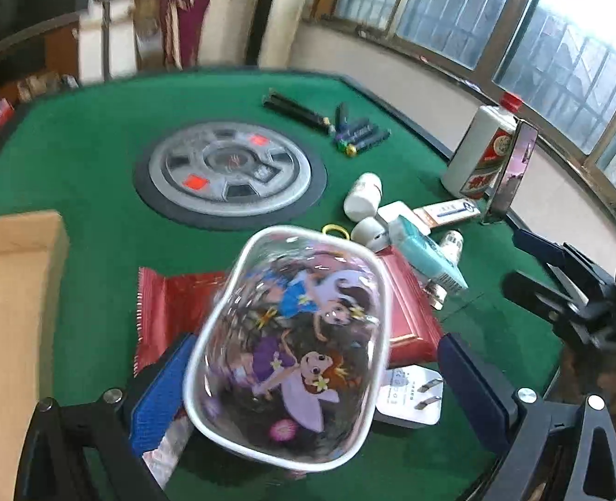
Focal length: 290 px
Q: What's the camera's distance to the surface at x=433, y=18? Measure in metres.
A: 1.129
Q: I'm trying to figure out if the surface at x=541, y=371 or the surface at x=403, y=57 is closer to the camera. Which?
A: surface at x=541, y=371
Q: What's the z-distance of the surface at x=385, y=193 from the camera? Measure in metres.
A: 0.436
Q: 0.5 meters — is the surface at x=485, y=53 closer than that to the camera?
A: no
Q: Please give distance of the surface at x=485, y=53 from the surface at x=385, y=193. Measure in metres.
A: 1.348
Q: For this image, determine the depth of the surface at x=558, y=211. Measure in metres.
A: 0.897
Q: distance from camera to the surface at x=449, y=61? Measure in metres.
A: 1.173
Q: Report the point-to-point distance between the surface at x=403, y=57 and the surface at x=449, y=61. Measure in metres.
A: 0.264
